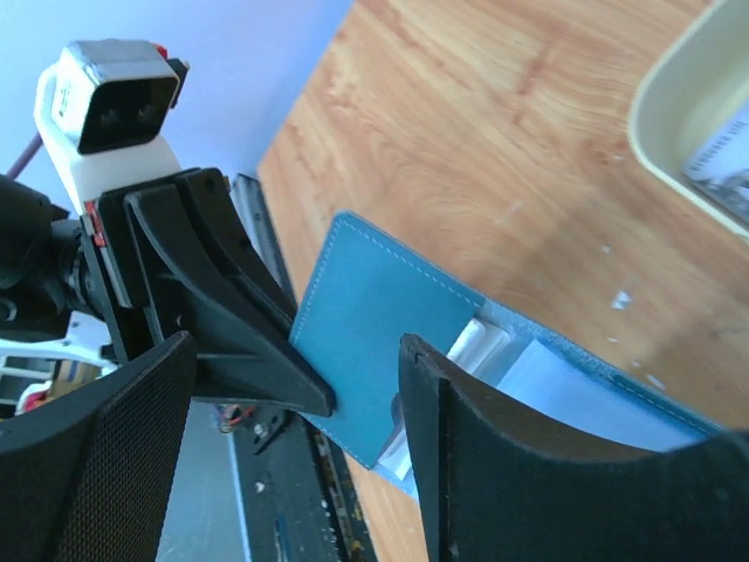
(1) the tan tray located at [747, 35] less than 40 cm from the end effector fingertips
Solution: yes
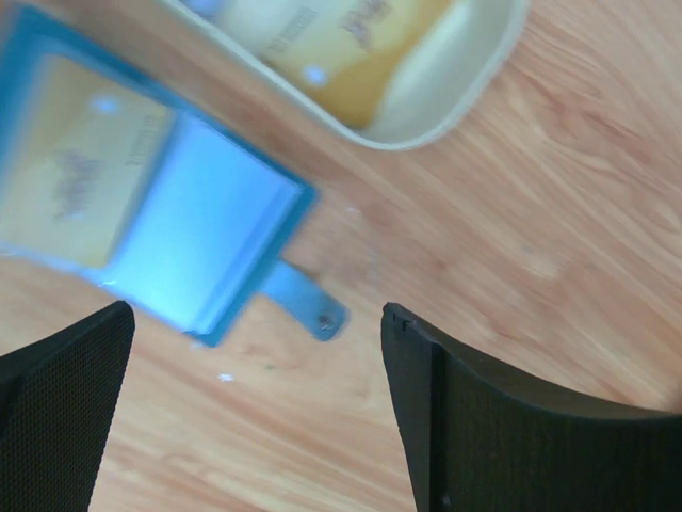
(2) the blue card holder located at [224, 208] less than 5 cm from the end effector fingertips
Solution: no
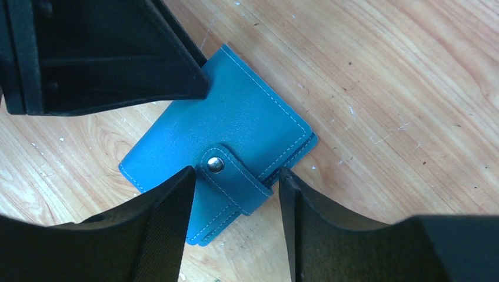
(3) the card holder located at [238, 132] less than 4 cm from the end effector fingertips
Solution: yes
